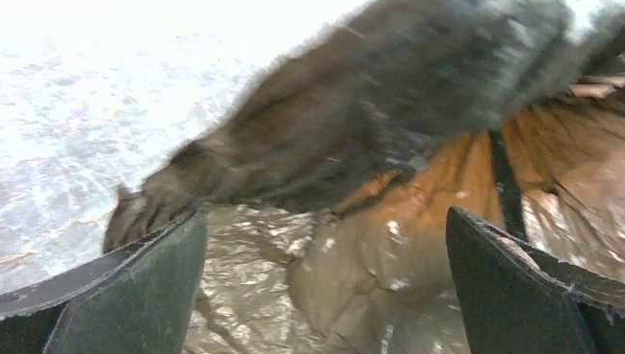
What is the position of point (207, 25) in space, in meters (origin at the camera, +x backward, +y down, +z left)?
(-0.432, -0.159, 0.110)

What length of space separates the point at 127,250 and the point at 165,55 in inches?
12.55

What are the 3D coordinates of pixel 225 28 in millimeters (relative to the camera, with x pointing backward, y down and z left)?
(-452, -163, 95)

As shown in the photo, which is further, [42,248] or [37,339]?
[42,248]

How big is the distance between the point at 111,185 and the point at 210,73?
0.158 meters

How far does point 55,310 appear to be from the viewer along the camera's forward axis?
0.071 meters

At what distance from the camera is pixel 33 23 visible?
306 millimetres

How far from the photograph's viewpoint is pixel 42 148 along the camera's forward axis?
0.288m

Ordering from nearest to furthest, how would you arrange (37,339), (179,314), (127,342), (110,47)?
(37,339) < (127,342) < (179,314) < (110,47)

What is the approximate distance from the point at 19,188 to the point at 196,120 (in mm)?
154

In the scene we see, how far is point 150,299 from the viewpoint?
104mm

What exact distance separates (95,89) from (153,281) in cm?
27.3

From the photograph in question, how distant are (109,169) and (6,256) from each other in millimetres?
87

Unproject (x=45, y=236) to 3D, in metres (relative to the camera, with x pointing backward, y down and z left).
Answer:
(-0.275, 0.039, 0.173)

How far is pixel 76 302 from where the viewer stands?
0.076 metres

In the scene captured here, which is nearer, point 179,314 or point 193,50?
point 179,314

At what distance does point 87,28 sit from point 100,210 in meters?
0.150

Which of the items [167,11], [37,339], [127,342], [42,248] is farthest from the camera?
[167,11]

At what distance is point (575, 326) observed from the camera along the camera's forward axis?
0.069 m

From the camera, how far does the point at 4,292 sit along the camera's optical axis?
9.91 inches

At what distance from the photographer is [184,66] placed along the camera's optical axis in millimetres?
396

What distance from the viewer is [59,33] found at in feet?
1.043
